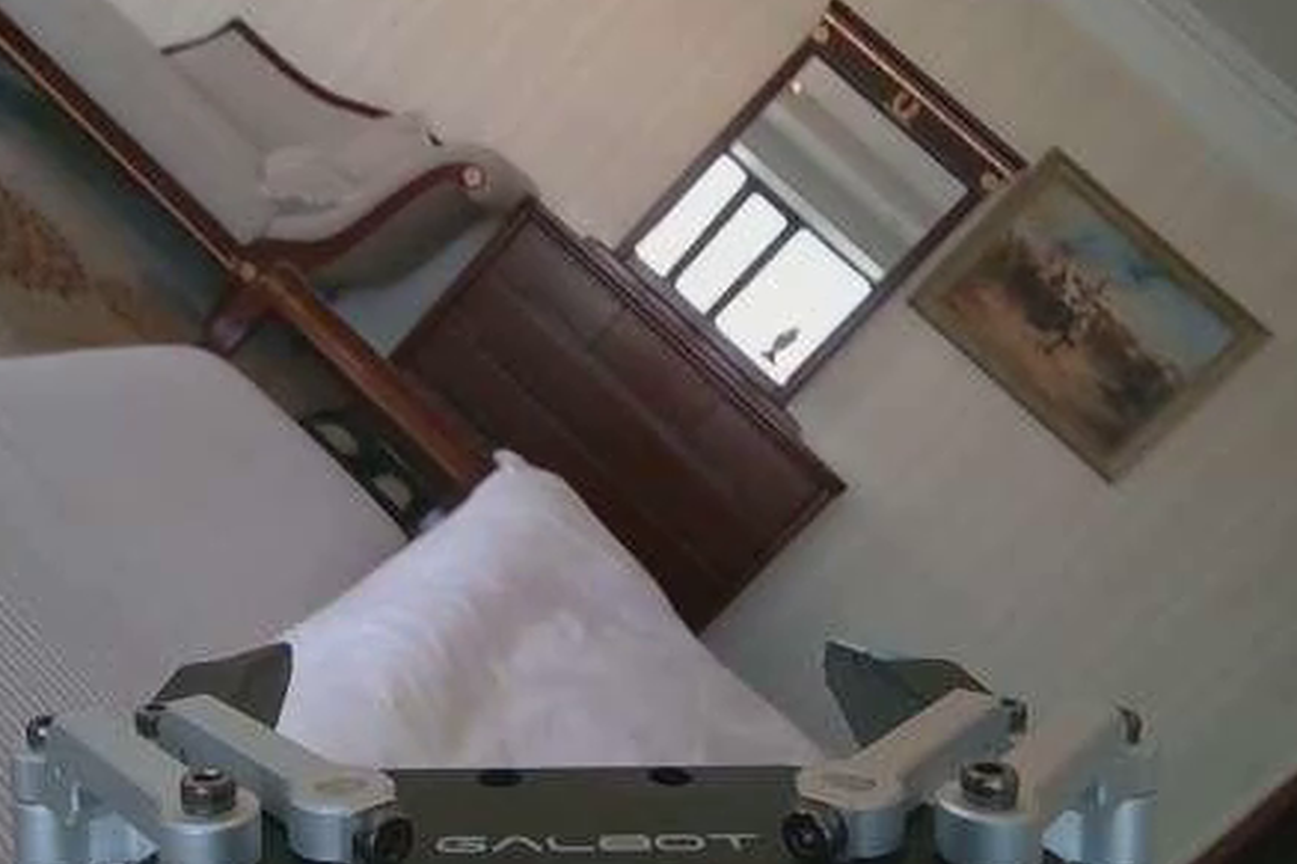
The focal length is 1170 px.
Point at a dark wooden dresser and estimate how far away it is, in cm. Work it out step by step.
Location: (568, 366)
Opposite edges: (465, 274), (774, 551)
Size in pixels = √((774 − 465)² + (551 − 274)²) = 415 px
True size ≈ 112.0 cm
Distance = focal length × true size / size in pixels = 1170 × 112.0 / 415 = 315.8 cm
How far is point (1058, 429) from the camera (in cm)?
339.6
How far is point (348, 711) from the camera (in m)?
0.782
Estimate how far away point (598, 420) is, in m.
3.178
